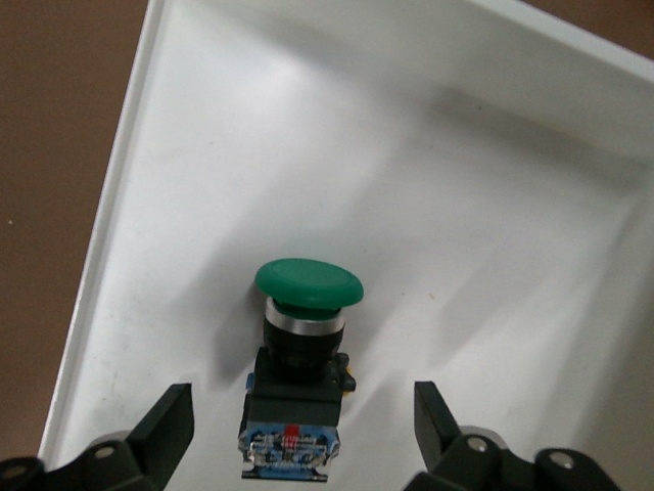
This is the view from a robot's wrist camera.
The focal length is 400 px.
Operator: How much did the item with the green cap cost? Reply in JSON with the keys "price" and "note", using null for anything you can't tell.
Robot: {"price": null, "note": "The photo doesn't show what it cost."}
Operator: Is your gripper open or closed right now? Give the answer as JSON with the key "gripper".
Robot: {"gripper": "open"}
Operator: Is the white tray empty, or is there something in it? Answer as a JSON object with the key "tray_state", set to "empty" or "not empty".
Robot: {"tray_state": "not empty"}
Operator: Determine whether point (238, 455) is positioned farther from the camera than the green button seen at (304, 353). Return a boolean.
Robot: True
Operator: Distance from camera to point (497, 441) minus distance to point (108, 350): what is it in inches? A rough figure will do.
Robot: -2
